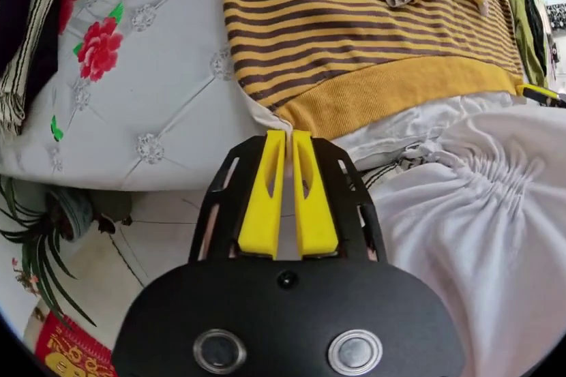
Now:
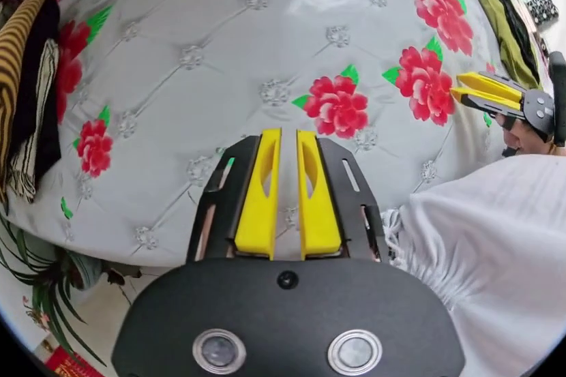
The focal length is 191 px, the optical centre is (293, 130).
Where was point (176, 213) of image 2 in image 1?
[191, 113]
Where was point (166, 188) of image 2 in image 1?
[182, 84]
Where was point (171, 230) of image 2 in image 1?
[181, 136]
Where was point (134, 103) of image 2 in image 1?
out of view
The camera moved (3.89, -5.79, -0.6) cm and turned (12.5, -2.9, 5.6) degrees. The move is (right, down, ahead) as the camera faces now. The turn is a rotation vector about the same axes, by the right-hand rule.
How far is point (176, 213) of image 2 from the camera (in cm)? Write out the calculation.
In image 1: (191, 113)
Lens distortion: too large to triangulate
Estimated depth ≈ 16.7 cm
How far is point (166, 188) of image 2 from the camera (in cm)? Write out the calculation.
In image 1: (182, 84)
Lens distortion: too large to triangulate
Estimated depth ≈ 16.9 cm
